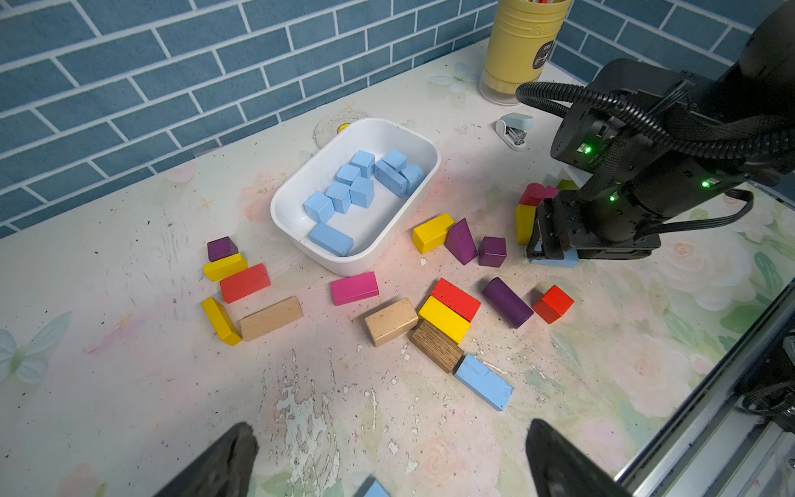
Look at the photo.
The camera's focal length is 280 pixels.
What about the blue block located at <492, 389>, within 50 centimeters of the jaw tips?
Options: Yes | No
Yes
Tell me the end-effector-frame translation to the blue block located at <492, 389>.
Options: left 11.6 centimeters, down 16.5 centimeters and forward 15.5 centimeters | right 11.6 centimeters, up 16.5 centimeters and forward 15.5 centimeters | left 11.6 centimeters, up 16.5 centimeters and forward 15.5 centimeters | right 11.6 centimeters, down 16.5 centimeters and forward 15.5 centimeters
right 11.6 centimeters, down 16.5 centimeters and forward 15.5 centimeters
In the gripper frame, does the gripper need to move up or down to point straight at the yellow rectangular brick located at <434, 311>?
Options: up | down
down
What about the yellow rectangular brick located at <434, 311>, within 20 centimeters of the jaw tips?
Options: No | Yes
No
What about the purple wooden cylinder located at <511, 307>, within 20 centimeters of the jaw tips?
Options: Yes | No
No
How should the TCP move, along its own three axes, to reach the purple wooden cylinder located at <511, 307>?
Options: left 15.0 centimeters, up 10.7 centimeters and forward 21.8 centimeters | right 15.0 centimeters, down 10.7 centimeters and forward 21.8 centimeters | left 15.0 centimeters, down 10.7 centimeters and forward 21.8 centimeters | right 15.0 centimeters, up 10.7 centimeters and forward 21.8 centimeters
right 15.0 centimeters, down 10.7 centimeters and forward 21.8 centimeters
